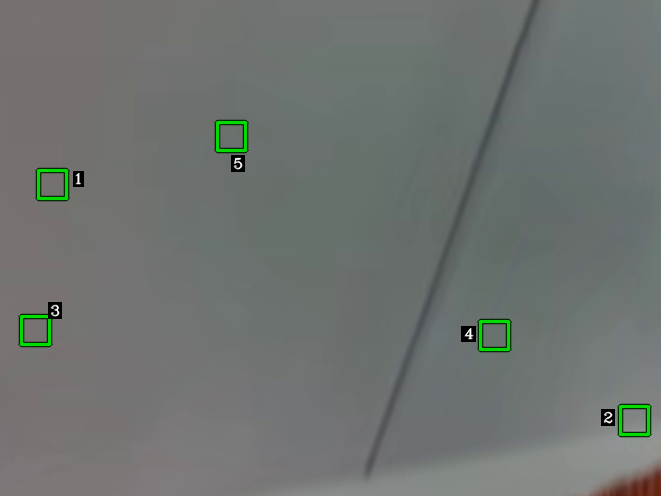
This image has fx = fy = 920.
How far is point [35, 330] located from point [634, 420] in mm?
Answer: The distance is about 537 mm.
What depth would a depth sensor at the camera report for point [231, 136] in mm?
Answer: 382 mm from the camera.
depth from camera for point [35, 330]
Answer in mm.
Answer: Estimated at 364 mm.
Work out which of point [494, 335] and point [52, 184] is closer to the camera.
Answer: Point [52, 184] sits closer.
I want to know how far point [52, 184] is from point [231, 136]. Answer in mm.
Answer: I'd say 78 mm.
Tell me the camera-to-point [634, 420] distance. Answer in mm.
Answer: About 751 mm.
